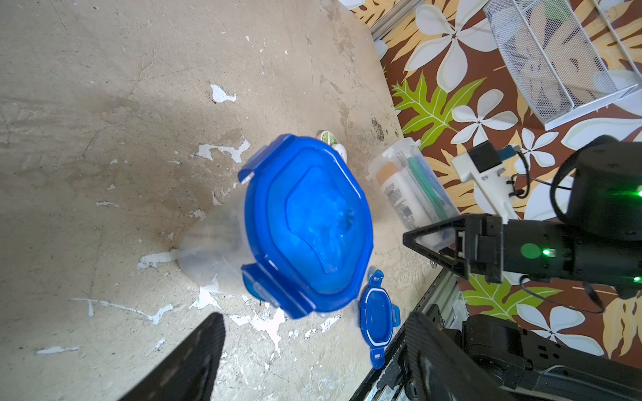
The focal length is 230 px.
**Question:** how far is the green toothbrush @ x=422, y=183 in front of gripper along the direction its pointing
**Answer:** About 21.4 cm.

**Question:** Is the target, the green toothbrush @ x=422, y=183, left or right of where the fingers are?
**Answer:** right

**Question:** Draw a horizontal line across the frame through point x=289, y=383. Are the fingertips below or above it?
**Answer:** Above.

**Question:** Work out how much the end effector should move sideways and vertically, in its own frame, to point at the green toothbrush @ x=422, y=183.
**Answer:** Right by 13.7 cm, down by 3.2 cm.

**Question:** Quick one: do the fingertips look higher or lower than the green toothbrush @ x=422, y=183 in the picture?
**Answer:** Lower.

